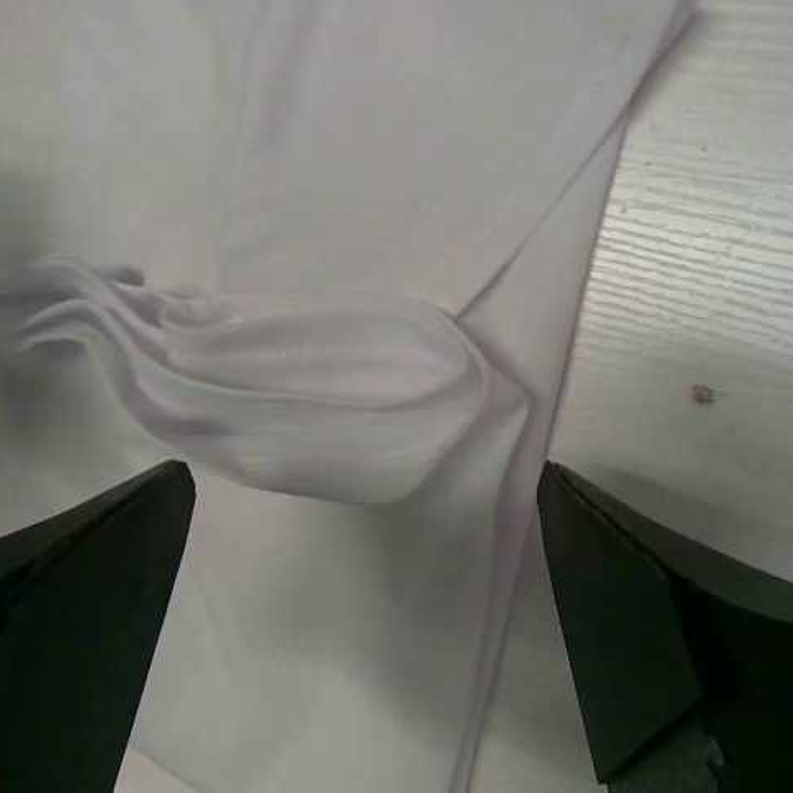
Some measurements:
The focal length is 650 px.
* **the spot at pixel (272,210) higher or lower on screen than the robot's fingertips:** higher
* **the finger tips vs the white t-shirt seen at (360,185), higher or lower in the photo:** lower
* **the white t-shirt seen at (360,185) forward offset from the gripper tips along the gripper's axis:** 108 millimetres
